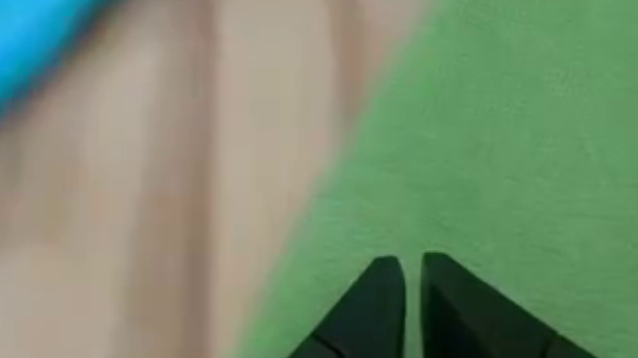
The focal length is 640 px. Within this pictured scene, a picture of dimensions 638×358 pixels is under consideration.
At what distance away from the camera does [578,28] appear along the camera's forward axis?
0.162 metres

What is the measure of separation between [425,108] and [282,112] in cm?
4.1

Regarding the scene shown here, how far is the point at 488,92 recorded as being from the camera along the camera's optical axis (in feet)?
0.522

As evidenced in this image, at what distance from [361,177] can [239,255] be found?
35 millimetres

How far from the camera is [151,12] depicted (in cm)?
23.3

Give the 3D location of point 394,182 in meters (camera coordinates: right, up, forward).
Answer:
(0.018, -0.001, 0.152)

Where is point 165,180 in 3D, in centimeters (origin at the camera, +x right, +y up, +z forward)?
(-4.3, -0.1, 17.9)

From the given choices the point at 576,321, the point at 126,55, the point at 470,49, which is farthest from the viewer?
the point at 126,55

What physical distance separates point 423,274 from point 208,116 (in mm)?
109

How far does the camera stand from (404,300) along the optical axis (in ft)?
0.288

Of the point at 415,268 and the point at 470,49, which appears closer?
the point at 415,268

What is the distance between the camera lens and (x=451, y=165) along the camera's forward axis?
15.0 centimetres

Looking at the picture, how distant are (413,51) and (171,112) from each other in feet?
0.248

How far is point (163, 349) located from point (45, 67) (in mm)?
131

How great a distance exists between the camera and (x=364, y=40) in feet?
0.609

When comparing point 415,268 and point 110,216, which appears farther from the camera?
point 110,216

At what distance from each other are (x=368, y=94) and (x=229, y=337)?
0.241ft

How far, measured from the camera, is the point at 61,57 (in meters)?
0.234

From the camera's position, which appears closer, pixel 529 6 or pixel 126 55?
pixel 529 6

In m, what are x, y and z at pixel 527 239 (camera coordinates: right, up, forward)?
(0.044, -0.013, 0.133)

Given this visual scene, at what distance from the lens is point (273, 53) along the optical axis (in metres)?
0.196

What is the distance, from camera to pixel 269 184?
0.543 ft

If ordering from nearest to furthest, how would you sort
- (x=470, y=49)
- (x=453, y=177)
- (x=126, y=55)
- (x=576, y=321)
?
(x=576, y=321) → (x=453, y=177) → (x=470, y=49) → (x=126, y=55)
